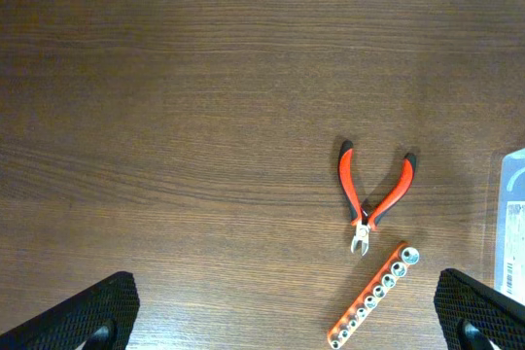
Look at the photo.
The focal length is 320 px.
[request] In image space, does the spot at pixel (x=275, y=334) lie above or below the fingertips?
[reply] The spot at pixel (x=275, y=334) appears below the fingertips in the shot.
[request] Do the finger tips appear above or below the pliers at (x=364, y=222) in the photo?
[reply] In the photo, the finger tips are below the pliers at (x=364, y=222).
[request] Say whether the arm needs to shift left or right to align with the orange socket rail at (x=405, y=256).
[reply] Pretty sure it's right.
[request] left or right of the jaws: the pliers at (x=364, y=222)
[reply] Should be right.
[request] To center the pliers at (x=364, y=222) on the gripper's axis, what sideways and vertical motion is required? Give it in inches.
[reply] The alignment correction needed for the pliers at (x=364, y=222) in the end effector's frame is 2.9 inches right and 4.1 inches down.
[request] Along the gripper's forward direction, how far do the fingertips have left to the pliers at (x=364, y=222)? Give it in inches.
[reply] Around 7.3 inches to go.
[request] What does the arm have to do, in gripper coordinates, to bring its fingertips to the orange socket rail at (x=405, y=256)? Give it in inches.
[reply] Move 4.4 inches right, 5.0 inches down and 6.4 inches forward.
